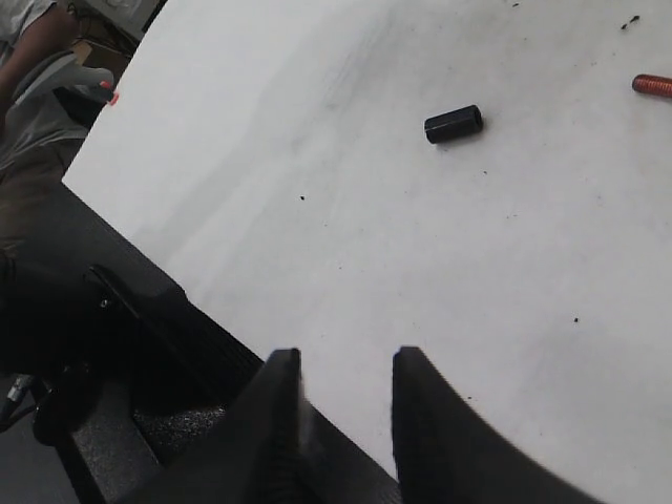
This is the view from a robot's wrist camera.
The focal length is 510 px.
Prompt: From where this photo was taken, how far away is the point at (58, 102)? A rough figure will do.
Response: 1160 mm

Prompt: I want to know how far the point at (108, 436) is from the camera. A rough figure will do.
Response: 427 mm

Prompt: How far off is the point at (327, 285) from whoever took this picture? A rough figure will do.
Response: 361 mm

Prompt: distance from camera to the point at (261, 458)? A rough figure will do.
Response: 76 mm

Prompt: Straight-line distance, the point at (265, 245) to the point at (261, 458)? A rough figure will do.
Response: 341 mm

Prompt: the depth at the point at (440, 132)? A rough figure will do.
Response: 332 mm

Prompt: How far is the point at (440, 132) away from the point at (108, 436)? A rough figure will do.
Response: 359 mm

